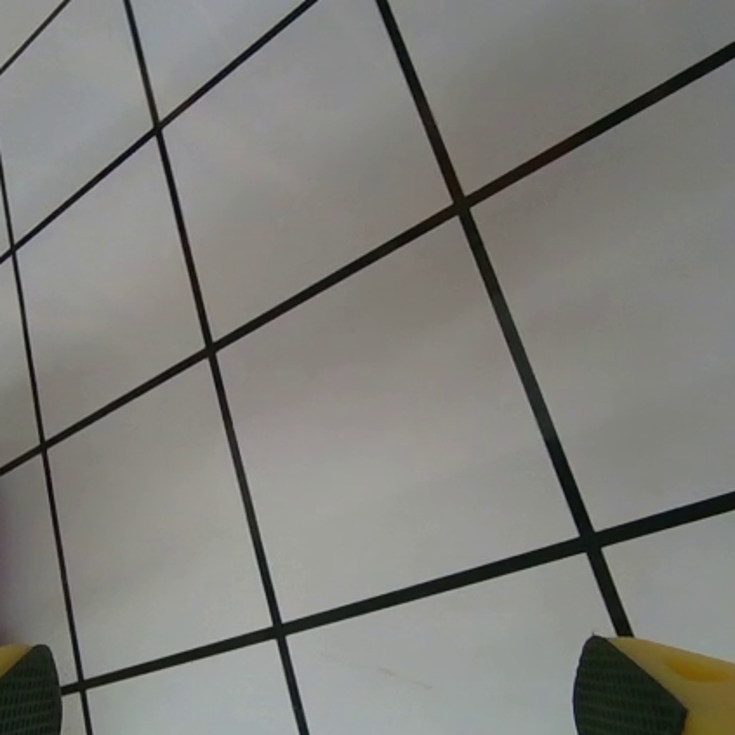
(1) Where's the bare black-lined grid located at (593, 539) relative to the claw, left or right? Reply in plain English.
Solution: Right!
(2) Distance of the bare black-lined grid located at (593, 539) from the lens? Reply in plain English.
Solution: Maybe 17 centimetres.
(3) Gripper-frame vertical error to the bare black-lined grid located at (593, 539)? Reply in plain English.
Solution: Move 3 centimetres down.
